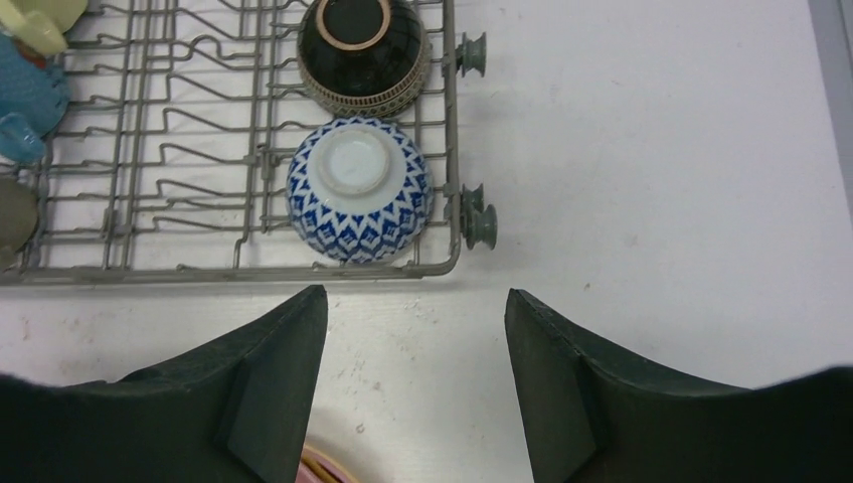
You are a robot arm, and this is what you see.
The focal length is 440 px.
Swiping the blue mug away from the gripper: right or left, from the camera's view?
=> left
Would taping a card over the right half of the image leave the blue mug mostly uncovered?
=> yes
